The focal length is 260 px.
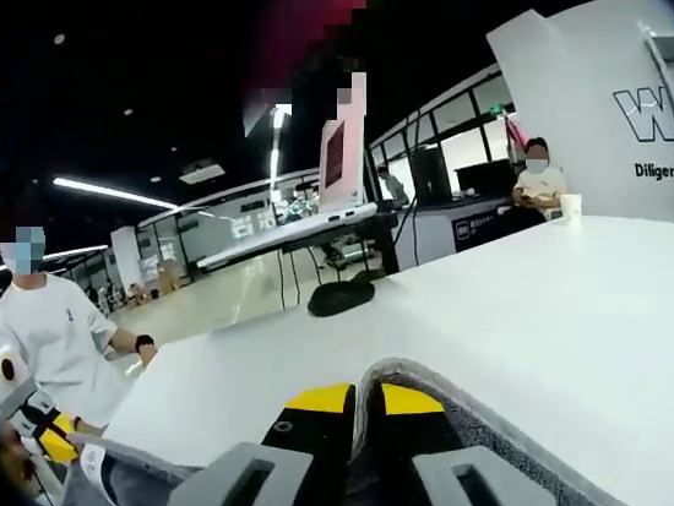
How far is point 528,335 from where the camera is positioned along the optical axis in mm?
171

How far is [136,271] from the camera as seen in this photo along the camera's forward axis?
478.3 centimetres

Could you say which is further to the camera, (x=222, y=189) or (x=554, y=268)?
(x=222, y=189)

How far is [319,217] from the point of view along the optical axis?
362 millimetres

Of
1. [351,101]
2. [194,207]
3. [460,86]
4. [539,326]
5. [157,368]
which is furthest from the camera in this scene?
[194,207]

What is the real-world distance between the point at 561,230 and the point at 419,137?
15.353ft

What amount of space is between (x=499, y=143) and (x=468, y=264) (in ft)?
11.464

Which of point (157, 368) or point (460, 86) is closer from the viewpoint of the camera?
point (157, 368)

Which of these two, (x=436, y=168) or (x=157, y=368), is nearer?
(x=157, y=368)

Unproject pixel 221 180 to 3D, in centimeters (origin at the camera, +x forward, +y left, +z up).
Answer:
(509.5, 253.4, 158.7)

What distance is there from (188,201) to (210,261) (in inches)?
227.92

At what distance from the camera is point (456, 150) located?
3.679 meters

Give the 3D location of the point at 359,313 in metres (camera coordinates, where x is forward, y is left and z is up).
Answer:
(0.333, -0.029, -0.079)

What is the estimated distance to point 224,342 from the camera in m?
0.332

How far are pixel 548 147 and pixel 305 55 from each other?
2.495 m

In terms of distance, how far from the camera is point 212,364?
0.884ft

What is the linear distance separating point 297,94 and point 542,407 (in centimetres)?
65.1

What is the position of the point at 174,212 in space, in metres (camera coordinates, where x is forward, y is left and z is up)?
(4.973, 3.678, 0.949)

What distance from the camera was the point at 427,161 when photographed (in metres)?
2.408

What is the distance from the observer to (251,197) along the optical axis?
205.32 inches

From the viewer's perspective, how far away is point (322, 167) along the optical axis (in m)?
0.629

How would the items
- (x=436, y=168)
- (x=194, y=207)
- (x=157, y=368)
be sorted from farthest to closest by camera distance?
(x=194, y=207)
(x=436, y=168)
(x=157, y=368)

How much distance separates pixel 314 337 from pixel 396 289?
155 mm
